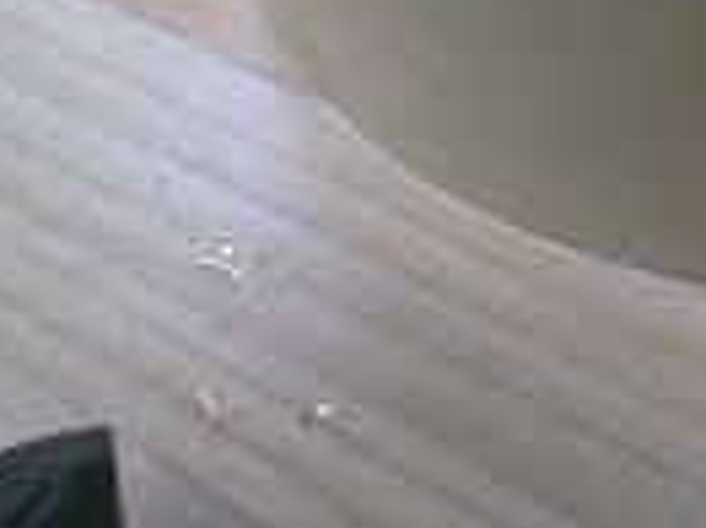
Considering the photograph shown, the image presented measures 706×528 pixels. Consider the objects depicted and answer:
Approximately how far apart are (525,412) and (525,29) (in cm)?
3.6

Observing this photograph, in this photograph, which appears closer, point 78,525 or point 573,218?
point 78,525

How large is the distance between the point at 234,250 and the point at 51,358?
2.1 centimetres

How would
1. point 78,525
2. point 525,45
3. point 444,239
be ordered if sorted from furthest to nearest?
point 444,239, point 525,45, point 78,525

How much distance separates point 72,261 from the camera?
0.127 metres

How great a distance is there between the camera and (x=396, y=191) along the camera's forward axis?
0.128m

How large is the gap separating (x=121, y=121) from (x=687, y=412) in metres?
0.071

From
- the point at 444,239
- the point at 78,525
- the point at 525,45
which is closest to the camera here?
the point at 78,525

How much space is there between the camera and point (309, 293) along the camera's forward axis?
12.2 cm

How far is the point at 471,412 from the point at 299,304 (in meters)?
0.022

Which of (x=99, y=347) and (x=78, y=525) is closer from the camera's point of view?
(x=78, y=525)

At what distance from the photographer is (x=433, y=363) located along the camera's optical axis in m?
0.116

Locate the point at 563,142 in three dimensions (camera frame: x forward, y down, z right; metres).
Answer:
(0.109, -0.011, 0.020)

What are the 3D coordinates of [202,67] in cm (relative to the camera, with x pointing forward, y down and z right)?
(14.1, -2.2, -1.7)

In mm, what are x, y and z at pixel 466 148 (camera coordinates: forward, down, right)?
(119, -11, 12)

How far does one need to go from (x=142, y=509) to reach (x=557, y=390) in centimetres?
4.1

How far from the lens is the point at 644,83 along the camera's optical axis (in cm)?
9.8

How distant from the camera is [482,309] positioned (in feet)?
0.389

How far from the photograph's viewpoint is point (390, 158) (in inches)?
5.16

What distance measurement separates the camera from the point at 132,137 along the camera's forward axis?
0.447ft

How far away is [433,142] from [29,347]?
0.149 feet

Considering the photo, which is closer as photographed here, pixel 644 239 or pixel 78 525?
pixel 78 525

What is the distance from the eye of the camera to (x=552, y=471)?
10.8 cm
